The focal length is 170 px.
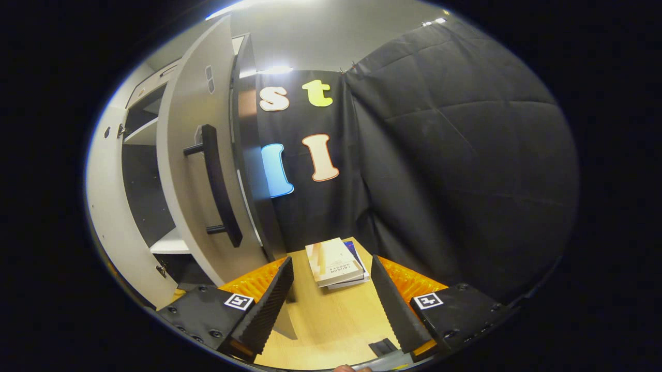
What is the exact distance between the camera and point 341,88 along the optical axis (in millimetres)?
1046

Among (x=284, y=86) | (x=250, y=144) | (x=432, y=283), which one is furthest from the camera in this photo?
(x=284, y=86)

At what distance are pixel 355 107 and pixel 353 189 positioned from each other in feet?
2.201

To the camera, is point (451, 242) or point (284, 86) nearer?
point (451, 242)

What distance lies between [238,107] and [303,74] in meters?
0.988

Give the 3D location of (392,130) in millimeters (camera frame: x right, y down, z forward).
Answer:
(325, -358, 785)

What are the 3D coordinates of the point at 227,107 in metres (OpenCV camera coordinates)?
(-0.236, -0.212, 0.271)

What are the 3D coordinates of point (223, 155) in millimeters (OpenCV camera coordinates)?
(-204, -73, 254)

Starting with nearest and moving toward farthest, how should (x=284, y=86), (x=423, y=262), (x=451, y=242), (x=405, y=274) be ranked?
(x=405, y=274), (x=451, y=242), (x=423, y=262), (x=284, y=86)

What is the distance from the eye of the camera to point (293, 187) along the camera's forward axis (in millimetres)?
841

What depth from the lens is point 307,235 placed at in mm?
964

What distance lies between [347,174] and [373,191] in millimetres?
215

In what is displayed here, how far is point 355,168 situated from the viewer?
108.8 cm

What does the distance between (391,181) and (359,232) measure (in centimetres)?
49.4

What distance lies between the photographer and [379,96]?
78.9cm

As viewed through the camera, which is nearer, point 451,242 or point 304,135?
point 451,242

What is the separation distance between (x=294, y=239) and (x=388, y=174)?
70.4cm

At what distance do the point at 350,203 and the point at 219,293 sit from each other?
1.042 meters

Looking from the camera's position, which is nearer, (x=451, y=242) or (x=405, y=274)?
(x=405, y=274)

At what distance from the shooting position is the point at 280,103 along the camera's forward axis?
33.55 inches

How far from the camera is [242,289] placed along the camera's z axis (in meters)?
0.080

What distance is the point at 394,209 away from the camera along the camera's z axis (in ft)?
2.925

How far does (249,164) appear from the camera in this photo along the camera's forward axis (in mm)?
374
